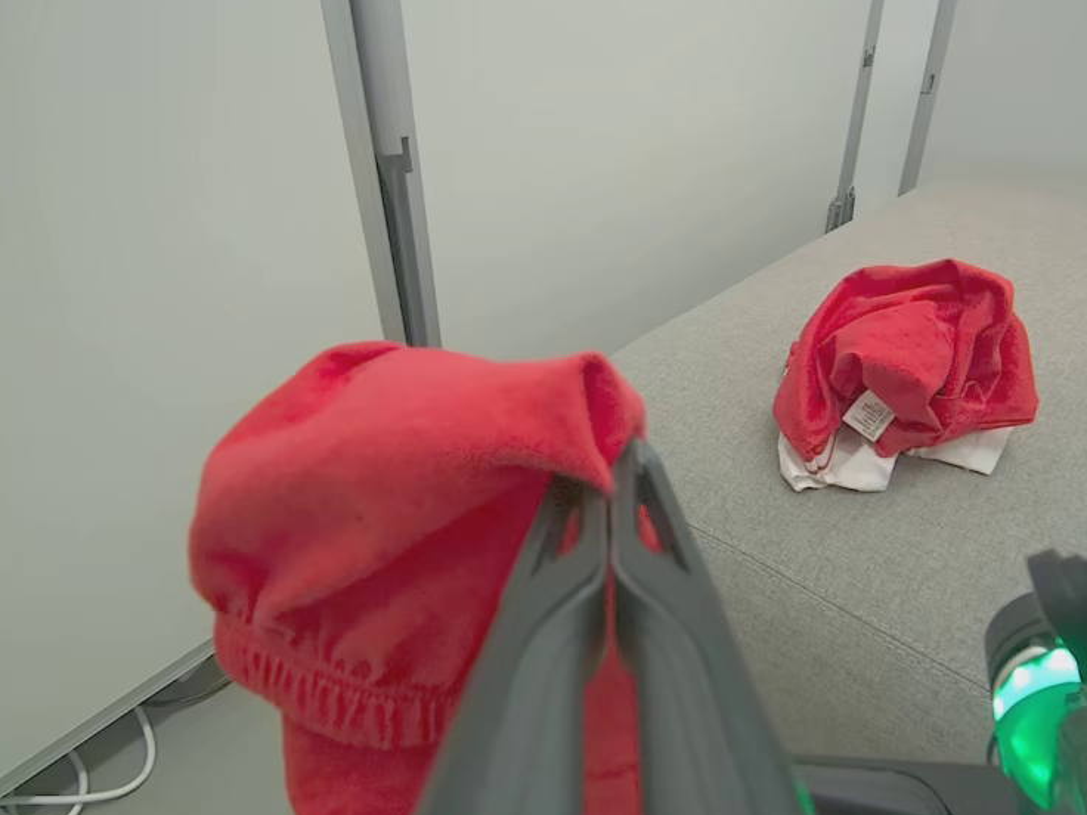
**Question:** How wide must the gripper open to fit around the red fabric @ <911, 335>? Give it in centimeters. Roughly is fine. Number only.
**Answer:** 15

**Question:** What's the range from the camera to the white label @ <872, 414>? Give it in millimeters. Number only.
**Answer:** 460

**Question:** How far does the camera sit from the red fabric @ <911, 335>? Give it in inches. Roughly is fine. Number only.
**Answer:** 17

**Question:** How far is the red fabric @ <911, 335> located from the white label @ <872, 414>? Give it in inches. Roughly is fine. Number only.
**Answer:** 2

